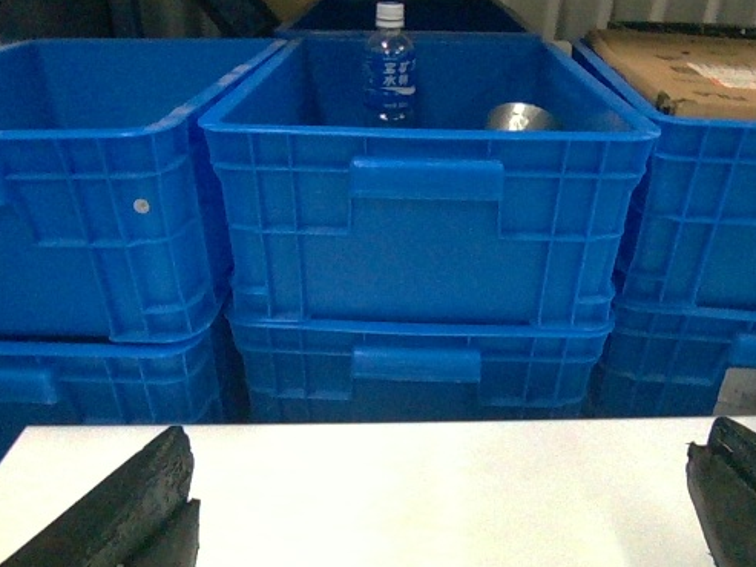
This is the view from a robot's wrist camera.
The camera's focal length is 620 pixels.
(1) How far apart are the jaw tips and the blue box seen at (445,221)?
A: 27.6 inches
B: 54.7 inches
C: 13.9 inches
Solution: C: 13.9 inches
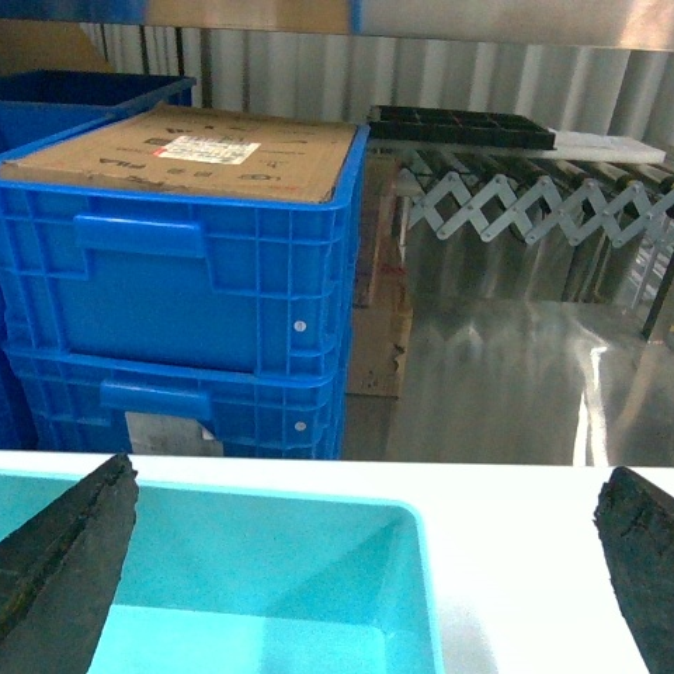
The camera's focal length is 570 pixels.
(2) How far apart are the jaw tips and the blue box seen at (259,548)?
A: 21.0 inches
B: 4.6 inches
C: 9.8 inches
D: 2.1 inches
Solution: C: 9.8 inches
